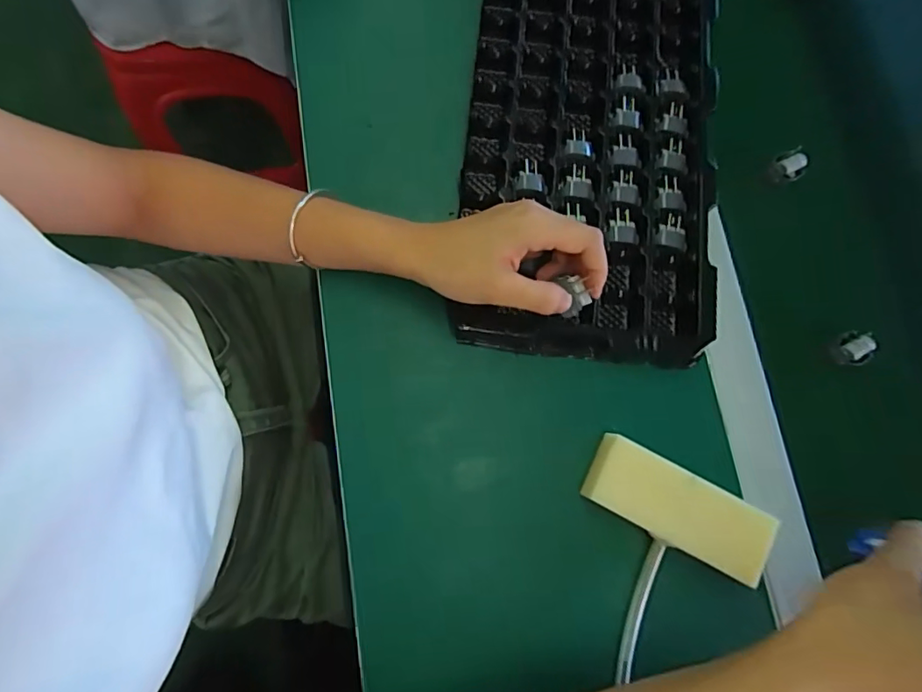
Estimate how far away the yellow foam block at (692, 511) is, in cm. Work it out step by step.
Edge pixels: (592, 461), (769, 556)
Physical span ≈ 14.3 cm
Apparent span = √((769 - 592)² + (556 - 461)²) = 201 px
Focal length ≈ 530 px
Depth = focal length · physical span / apparent span = 530 · 14.3 / 201 = 37.7 cm
